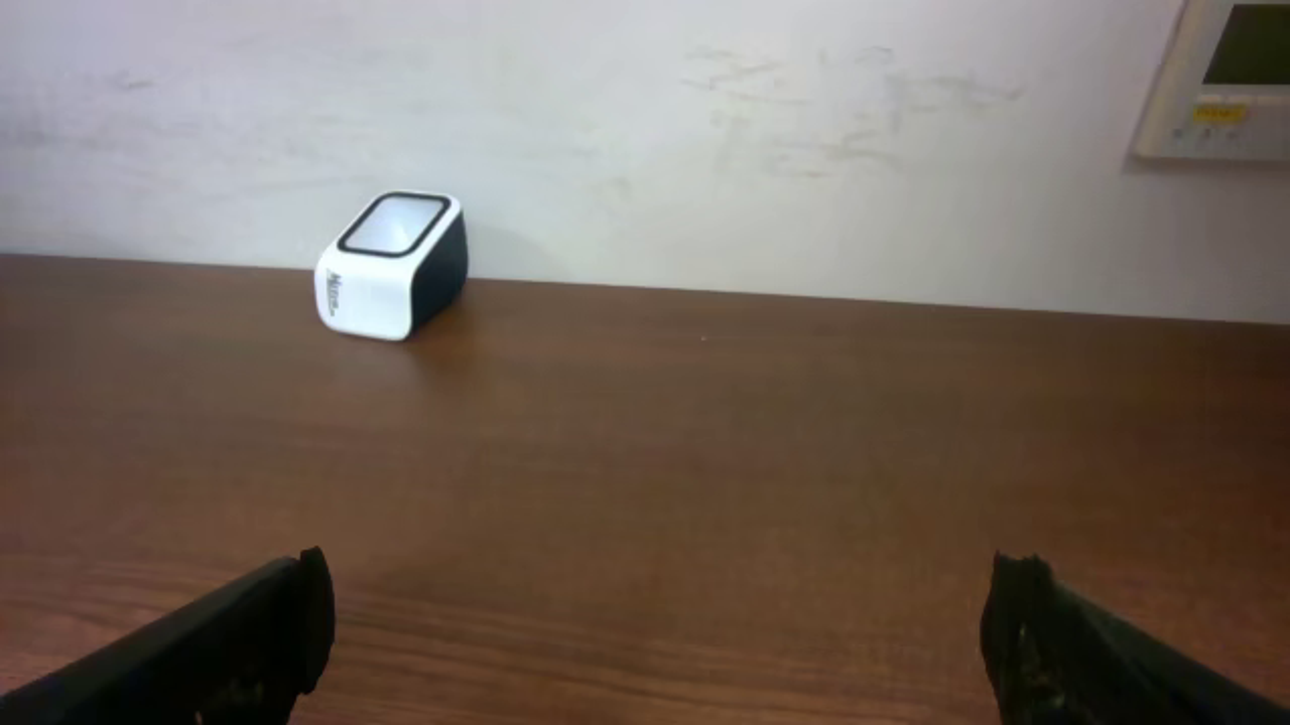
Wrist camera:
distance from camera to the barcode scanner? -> The depth is 50.8 centimetres.
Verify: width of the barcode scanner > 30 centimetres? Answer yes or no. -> No
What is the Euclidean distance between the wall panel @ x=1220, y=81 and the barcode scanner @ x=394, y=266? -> They're about 64.1 centimetres apart.
